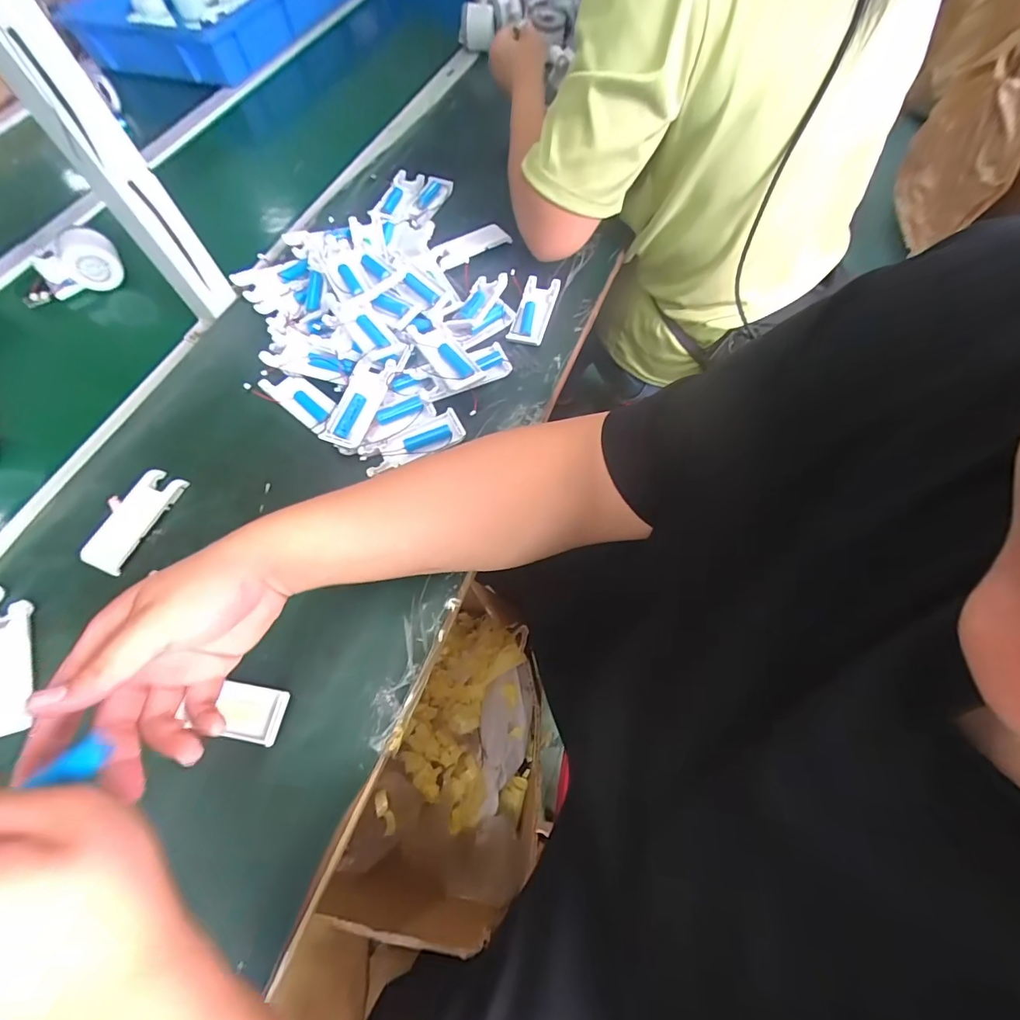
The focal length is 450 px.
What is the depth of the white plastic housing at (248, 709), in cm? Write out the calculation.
Endpoints: (216, 703), (283, 718)
Physical size ≈ 5.5 cm
Size in pixels = √((283 − 216)² + (718 − 703)²) = 69 px
Depth = focal length × physical size ÷ size in pixels = 450 × 5.5 ÷ 69 = 35.9 cm
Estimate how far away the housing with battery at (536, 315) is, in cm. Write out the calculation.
Endpoints: (555, 278), (530, 345)
Physical size ≈ 8.2 cm
Size in pixels = √((555 − 530)² + (345 − 278)²) = 72 px
Depth = focal length × physical size ÷ size in pixels = 450 × 8.2 ÷ 72 = 51.2 cm
